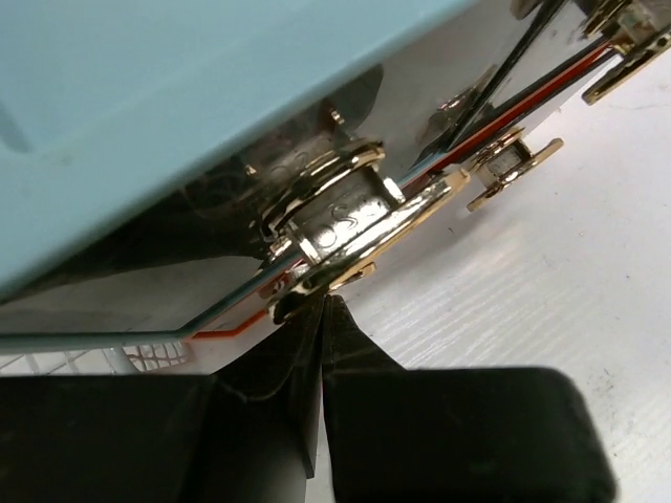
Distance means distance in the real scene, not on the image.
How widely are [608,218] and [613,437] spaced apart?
0.327 feet

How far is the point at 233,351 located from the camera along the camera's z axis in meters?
0.17

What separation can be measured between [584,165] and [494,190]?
0.290ft

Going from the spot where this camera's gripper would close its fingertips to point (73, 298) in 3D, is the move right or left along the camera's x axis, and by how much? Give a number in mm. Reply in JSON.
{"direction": "left", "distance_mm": 29}

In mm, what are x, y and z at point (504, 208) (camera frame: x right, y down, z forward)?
(79, -23, 193)

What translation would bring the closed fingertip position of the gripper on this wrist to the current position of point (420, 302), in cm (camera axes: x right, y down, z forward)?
(4.2, 0.4, 3.2)

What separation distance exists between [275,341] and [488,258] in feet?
0.41

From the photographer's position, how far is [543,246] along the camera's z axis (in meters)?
0.19

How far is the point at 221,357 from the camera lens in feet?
0.56

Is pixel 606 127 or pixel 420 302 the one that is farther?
pixel 606 127

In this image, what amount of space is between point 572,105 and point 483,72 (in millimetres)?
163

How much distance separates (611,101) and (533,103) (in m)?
0.13

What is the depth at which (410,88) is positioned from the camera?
6.4 centimetres

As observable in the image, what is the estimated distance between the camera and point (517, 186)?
19.6 cm

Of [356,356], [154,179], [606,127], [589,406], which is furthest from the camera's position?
[606,127]

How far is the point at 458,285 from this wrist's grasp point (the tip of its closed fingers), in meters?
0.07

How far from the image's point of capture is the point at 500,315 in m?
0.18

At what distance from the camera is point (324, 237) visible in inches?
2.73

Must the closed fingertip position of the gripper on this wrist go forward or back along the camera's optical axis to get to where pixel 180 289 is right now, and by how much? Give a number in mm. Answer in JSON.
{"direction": "back", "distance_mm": 73}

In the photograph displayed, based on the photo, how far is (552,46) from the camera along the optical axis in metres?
0.09

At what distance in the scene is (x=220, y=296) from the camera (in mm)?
97

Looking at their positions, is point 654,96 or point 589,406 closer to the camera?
point 589,406

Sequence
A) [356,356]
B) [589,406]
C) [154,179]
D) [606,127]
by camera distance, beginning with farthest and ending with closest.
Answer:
[606,127], [589,406], [356,356], [154,179]

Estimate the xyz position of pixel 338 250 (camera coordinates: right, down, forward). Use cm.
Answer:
(0.0, -0.1, 7.0)

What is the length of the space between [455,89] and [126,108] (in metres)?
0.06

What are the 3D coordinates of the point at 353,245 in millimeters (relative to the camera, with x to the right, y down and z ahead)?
(3, -2, 70)
